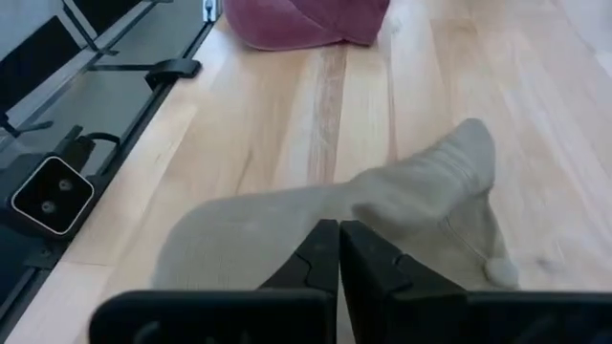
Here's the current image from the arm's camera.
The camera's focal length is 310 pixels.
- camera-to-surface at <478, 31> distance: 34.7 centimetres
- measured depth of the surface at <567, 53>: 30.5 centimetres
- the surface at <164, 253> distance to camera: 20.8 centimetres
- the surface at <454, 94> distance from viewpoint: 28.4 centimetres
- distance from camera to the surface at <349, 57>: 33.9 centimetres
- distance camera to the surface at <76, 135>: 24.9 centimetres
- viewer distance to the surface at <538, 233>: 19.4 centimetres
